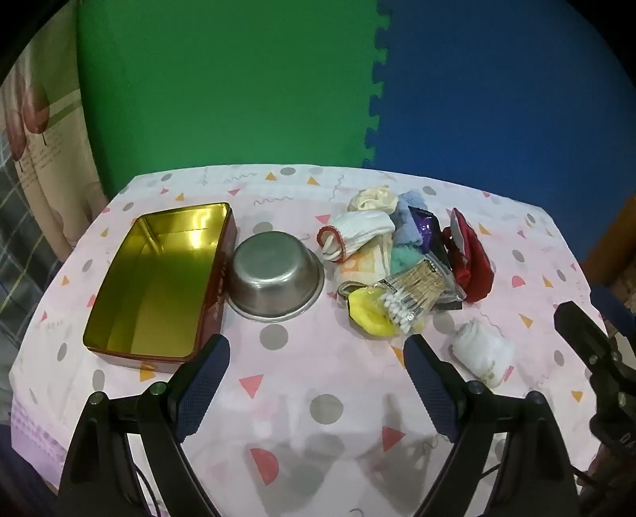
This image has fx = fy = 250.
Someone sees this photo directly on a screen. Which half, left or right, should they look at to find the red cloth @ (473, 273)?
right
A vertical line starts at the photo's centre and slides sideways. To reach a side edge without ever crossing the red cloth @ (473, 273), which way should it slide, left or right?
left
